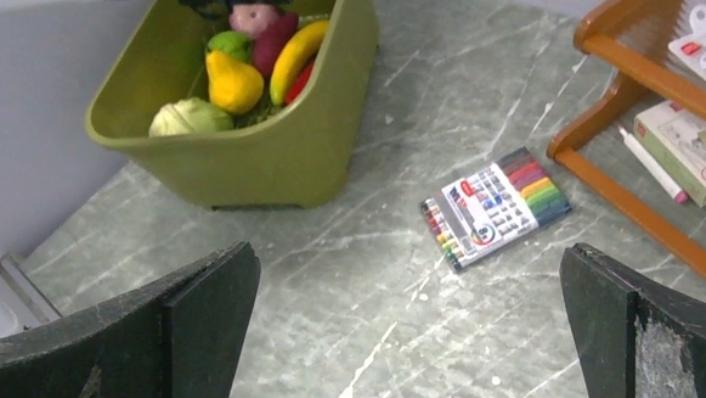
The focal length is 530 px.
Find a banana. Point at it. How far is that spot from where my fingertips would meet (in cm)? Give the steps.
Where the fingertips would meet: at (407, 253), depth ≈ 14.9 cm
Banana: at (305, 43), depth ≈ 74.4 cm
Forward = object depth - fingertip depth = 74.4 - 14.9 = 59.5 cm
Right of the fingertips ≈ -16.6 cm
Down from the fingertips ≈ -22.2 cm
Distance = √(forward² + right² + down²) = √(59.5² + (-16.6)² + (-22.2)²) = 65.6 cm
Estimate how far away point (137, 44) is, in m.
0.649
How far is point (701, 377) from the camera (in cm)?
7.2
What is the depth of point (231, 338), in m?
0.129
